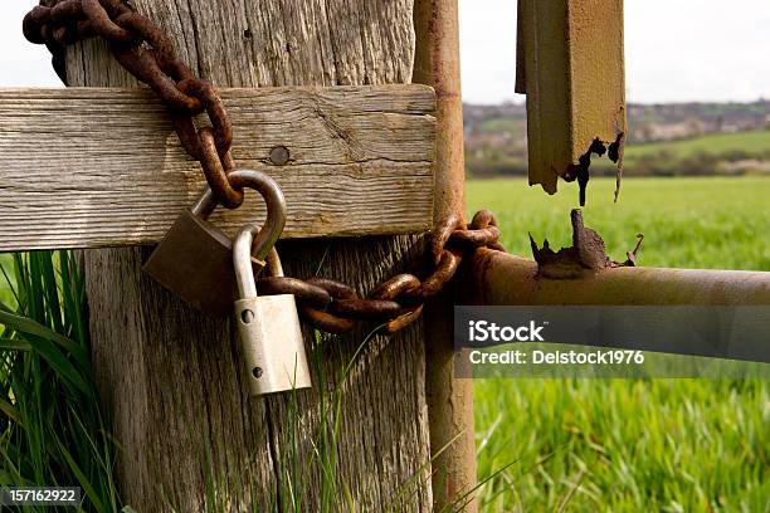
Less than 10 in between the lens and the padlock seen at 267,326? No
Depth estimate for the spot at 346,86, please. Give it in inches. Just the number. 29.5
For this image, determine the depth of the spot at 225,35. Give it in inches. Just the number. 29.2
